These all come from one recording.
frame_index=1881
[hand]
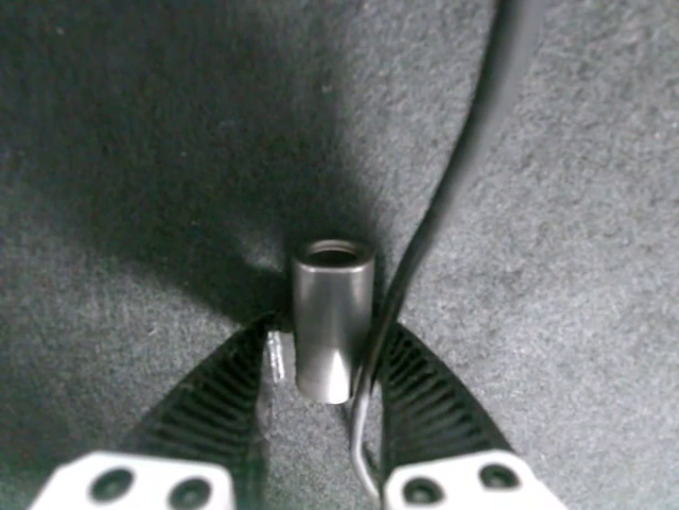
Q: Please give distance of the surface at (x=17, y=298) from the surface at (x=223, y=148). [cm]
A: 6.8 cm
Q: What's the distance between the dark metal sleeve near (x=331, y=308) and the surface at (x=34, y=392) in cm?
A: 9.1 cm
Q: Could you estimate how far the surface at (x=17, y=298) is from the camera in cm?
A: 12.1 cm
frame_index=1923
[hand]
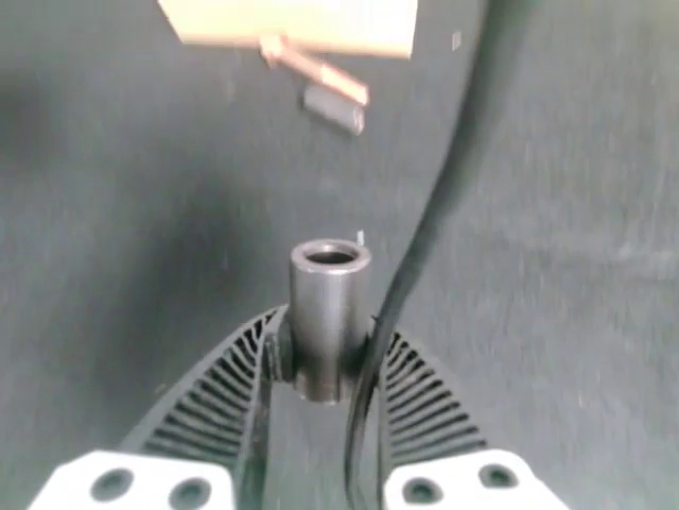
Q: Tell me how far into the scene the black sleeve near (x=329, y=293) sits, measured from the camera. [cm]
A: 10.5 cm
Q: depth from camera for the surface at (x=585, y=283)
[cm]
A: 24.4 cm
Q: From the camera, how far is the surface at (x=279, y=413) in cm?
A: 23.3 cm
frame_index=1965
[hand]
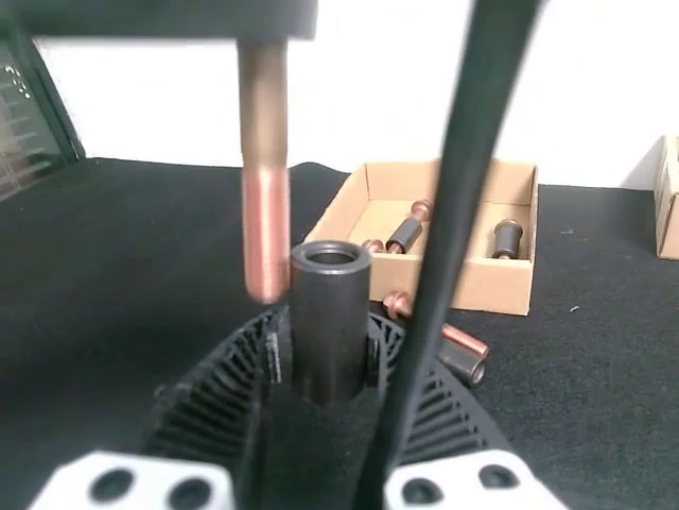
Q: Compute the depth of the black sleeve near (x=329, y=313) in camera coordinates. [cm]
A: 10.7 cm
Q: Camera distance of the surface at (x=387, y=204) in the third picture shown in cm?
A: 43.1 cm
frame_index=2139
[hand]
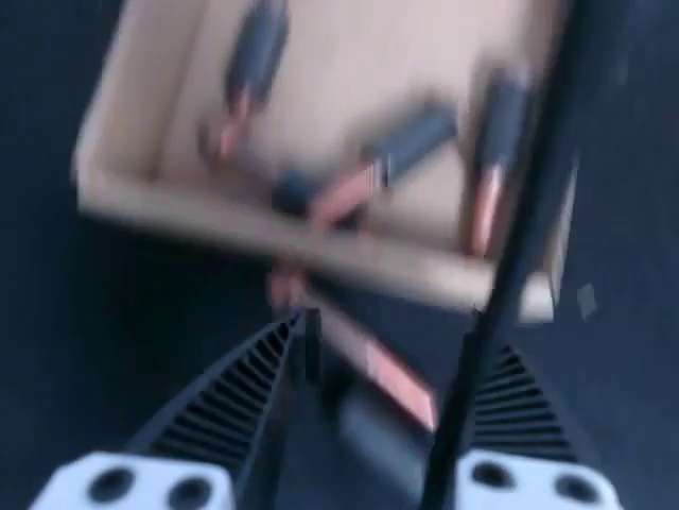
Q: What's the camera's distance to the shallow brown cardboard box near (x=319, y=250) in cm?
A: 15.0 cm
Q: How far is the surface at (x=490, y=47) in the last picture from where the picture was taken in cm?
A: 18.7 cm
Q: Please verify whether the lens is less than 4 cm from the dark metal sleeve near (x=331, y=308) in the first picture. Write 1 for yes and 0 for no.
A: 0
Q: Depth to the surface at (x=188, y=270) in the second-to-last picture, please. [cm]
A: 39.8 cm
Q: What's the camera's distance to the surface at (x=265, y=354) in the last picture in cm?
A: 11.0 cm
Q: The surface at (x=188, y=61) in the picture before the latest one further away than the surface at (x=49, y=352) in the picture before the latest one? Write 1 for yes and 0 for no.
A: 1
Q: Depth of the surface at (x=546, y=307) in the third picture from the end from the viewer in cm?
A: 24.1 cm
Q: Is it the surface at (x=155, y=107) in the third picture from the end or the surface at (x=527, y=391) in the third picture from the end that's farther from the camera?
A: The surface at (x=155, y=107) in the third picture from the end
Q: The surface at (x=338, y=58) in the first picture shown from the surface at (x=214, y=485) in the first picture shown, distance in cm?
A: 8.0 cm
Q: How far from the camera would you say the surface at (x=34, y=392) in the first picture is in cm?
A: 13.3 cm
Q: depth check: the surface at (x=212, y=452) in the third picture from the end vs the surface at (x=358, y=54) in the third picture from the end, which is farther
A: The surface at (x=358, y=54) in the third picture from the end
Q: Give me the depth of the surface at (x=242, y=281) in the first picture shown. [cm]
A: 11.7 cm
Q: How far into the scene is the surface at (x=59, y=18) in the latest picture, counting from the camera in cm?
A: 20.0 cm
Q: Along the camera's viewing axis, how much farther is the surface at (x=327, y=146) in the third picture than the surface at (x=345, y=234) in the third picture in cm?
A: 10.3 cm
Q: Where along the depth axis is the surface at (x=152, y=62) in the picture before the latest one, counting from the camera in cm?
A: 52.5 cm
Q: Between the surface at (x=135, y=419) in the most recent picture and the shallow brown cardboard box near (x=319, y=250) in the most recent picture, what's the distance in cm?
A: 9.6 cm
